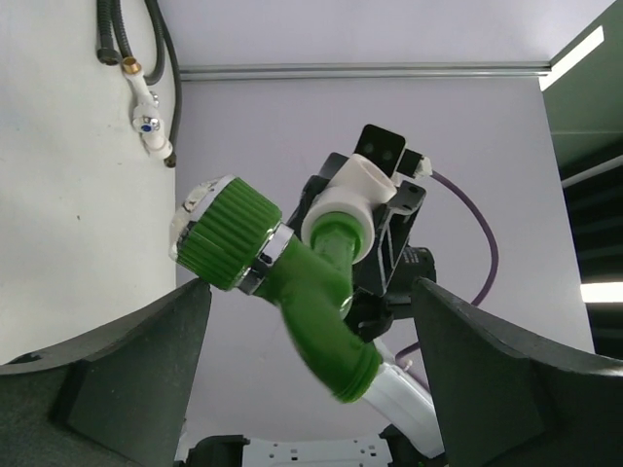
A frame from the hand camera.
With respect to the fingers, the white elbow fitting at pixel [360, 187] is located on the right.
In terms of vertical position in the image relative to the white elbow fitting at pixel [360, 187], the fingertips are further down.
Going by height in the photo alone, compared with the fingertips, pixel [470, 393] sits lower.
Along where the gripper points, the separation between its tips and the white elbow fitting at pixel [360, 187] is 7.5 cm.
